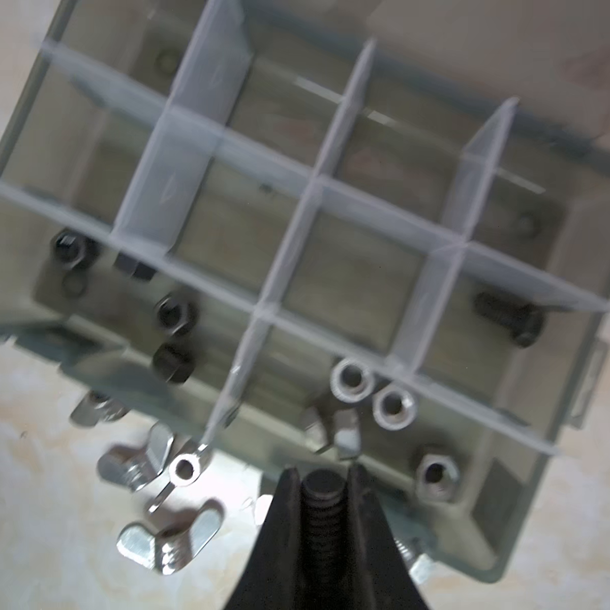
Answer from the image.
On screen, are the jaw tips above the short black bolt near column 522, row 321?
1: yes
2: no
2

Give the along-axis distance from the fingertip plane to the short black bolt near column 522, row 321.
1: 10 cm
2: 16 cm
1

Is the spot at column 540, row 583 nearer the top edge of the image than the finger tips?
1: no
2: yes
1

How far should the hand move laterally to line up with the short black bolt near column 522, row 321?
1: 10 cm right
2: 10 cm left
1

